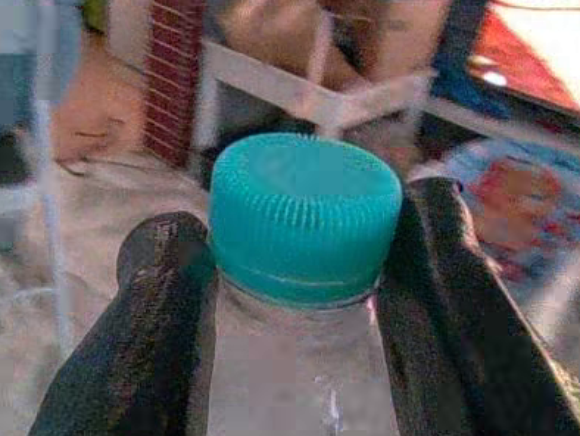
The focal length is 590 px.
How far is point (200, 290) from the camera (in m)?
0.077
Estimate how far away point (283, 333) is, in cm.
9.4
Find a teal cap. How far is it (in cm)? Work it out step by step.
Pixel: (302, 206)
Opposite edges: (211, 204), (392, 237)
Size in pixels = sqrt((392 - 211)**2 + (237 - 204)**2) = 184 px
Real size ~ 2.7 cm
Distance = focal length * real size / size in pixels = 590 * 2.7 / 184 = 8.7 cm
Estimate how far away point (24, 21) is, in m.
0.792
